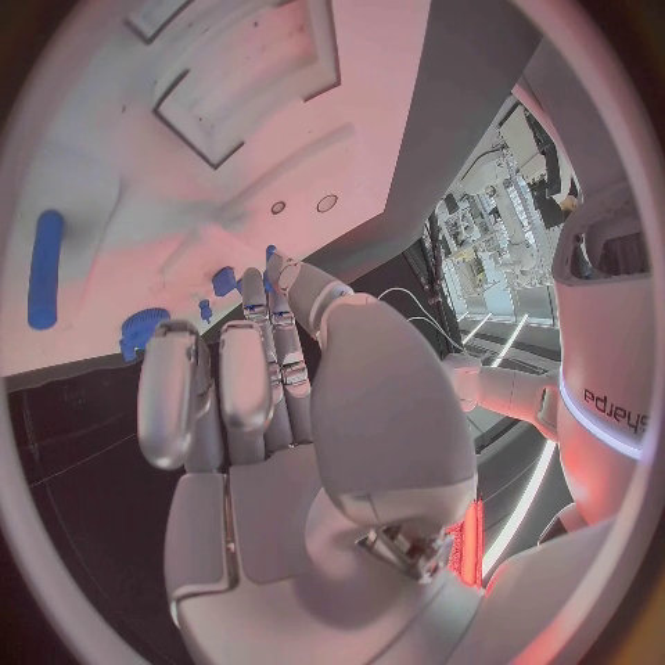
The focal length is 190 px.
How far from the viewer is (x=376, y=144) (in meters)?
0.120

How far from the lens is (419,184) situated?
21.9 cm

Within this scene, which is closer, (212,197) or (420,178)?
(212,197)

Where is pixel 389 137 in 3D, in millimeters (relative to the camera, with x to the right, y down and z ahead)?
(52, -128, 118)

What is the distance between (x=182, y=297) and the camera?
16.6cm

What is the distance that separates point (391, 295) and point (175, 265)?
25.45 inches

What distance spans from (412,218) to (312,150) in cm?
31.5

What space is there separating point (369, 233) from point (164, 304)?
1.040 ft

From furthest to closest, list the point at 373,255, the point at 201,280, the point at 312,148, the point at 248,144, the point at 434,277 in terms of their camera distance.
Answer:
1. the point at 434,277
2. the point at 373,255
3. the point at 201,280
4. the point at 312,148
5. the point at 248,144

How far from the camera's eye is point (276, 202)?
0.132 metres

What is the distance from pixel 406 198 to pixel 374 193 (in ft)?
0.295

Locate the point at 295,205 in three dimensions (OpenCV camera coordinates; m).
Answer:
(-0.027, -0.088, 0.147)

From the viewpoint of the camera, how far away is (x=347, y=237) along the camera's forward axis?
0.919 ft

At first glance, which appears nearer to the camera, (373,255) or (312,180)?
(312,180)

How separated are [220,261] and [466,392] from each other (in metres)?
0.534

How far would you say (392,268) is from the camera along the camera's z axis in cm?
66.7

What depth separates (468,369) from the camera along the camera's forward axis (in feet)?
1.235

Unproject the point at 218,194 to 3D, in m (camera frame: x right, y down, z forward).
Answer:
(-0.070, -0.071, 0.096)

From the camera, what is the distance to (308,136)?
3.55 inches

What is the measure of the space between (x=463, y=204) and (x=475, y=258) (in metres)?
0.744

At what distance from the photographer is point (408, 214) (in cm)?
30.9

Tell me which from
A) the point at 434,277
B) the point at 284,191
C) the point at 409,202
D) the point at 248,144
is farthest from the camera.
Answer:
the point at 434,277

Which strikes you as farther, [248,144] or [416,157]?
[416,157]
